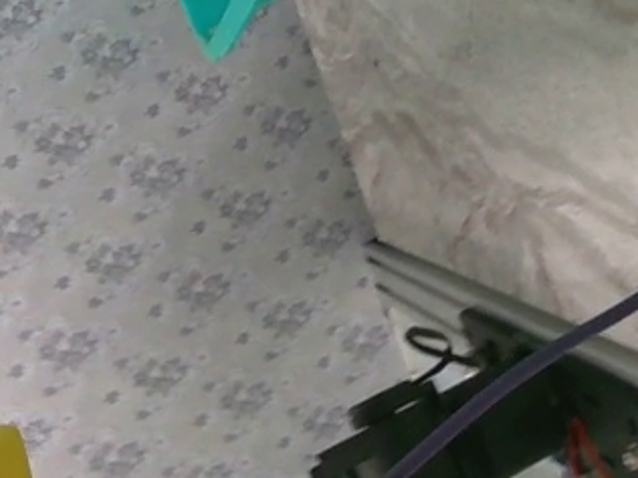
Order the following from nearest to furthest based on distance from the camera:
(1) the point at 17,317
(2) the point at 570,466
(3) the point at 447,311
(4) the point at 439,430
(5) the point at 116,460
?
(4) the point at 439,430 → (2) the point at 570,466 → (3) the point at 447,311 → (1) the point at 17,317 → (5) the point at 116,460

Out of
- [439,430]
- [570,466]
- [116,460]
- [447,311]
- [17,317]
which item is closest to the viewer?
[439,430]

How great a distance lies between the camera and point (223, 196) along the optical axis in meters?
0.738

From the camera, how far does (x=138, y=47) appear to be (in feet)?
2.280

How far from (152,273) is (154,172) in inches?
3.64

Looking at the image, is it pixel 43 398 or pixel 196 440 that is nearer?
pixel 43 398

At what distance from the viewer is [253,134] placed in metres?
0.738

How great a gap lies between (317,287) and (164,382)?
0.168 m

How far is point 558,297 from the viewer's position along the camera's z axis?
44.6 centimetres

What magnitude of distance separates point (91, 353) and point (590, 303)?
0.470 meters

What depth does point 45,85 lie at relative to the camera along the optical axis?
678 millimetres

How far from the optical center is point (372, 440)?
0.441 m

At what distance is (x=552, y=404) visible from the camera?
47.4 centimetres

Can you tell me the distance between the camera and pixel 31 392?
71.7 cm

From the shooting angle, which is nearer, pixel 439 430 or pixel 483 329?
pixel 439 430

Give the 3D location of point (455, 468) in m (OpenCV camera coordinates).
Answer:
(0.074, 0.124, 0.442)

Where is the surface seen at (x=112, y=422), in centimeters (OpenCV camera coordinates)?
(-18.9, 16.6, 74.2)

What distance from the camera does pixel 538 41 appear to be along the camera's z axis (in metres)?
0.355

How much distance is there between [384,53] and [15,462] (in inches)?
18.47

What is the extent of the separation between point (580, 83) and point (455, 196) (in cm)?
18.9

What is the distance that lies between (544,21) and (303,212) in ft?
1.447

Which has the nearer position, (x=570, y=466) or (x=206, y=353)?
(x=570, y=466)

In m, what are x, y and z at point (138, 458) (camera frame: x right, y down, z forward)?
(-0.167, 0.202, 0.755)
